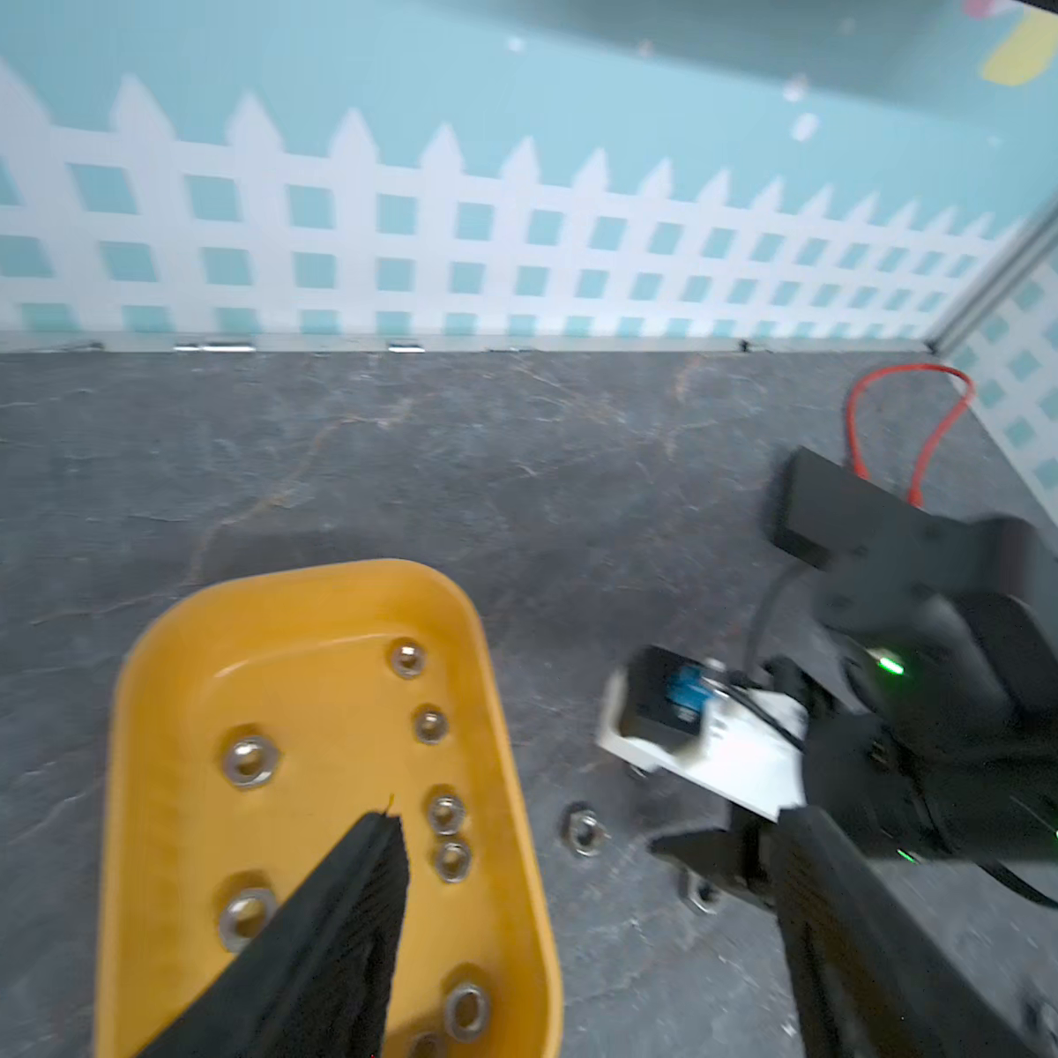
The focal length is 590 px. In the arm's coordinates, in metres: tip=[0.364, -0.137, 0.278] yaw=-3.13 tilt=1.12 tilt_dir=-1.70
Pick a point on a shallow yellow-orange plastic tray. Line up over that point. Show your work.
Shallow yellow-orange plastic tray: at (264, 655)
Where the gripper would land: (434, 937)
Offset right in the picture: about -0.116 m
Offset up in the picture: about 0.124 m
Picture right, in the arm's axes = (cos(yaw), sin(yaw)) = (cos(-3.13), sin(-3.13)) = (-1.000, -0.012)
Picture up, in the arm's axes = (-sin(yaw), cos(yaw)) = (0.012, -1.000)
Move = offset right * picture right + offset up * picture up = -0.116 * (-1.000, -0.012) + 0.124 * (0.012, -1.000) = (0.117, -0.123) m
Goal = tip + move = (0.364, -0.137) + (0.117, -0.123) = (0.481, -0.260) m
Length of the move = sqrt(0.117^2 + (-0.123)^2) = 0.170 m
Lined up already (within 0.02 m)? 0.170 >= 0.02, so no
